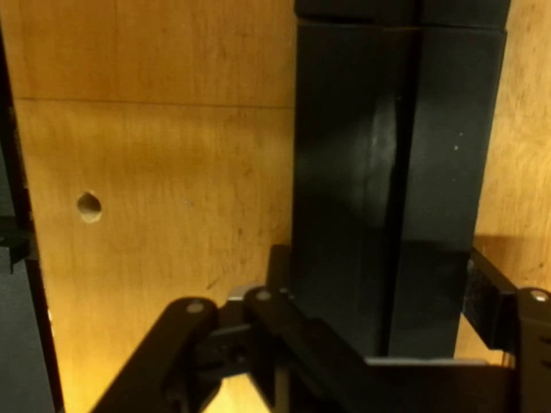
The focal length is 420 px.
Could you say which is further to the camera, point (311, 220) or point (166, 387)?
point (311, 220)

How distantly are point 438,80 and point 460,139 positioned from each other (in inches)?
0.79

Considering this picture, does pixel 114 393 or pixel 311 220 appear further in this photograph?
pixel 311 220

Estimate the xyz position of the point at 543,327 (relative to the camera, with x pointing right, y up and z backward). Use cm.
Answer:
(6.3, -2.8, -9.5)

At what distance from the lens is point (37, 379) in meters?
0.345

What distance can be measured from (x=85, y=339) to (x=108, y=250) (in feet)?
0.149

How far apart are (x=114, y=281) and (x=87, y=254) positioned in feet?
0.050

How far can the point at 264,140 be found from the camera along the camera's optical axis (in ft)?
0.509

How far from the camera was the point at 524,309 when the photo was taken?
10.9 centimetres

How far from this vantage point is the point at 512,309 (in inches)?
4.65

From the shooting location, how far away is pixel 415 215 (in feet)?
0.464

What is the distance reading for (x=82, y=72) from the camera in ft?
0.504

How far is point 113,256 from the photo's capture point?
17.5 cm

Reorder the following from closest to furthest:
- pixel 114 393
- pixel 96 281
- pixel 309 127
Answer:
pixel 114 393 < pixel 309 127 < pixel 96 281

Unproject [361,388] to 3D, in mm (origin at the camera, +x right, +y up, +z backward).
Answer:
(16, -33, -75)

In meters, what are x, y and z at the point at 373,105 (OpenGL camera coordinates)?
(0.030, 0.031, -0.130)

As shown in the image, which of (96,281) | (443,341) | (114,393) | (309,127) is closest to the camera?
(114,393)

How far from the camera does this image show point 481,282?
13.7cm

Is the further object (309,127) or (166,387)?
(309,127)

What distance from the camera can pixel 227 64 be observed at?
5.84 inches

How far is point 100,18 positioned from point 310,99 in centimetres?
7.9

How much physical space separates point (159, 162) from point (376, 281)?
0.306 feet
